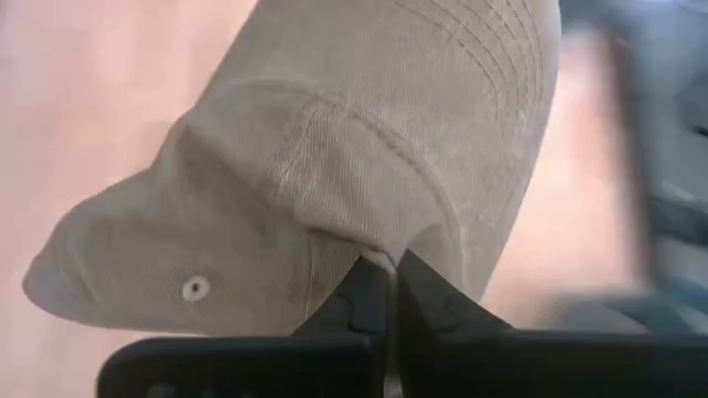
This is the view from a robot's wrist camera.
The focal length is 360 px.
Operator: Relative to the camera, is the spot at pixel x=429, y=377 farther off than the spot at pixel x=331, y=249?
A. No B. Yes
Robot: A.
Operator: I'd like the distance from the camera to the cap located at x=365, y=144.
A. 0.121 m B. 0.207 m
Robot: A.
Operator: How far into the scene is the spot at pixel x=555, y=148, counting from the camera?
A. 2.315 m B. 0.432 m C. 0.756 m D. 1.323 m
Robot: B.
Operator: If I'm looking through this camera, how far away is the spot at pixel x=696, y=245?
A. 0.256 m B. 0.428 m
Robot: B.
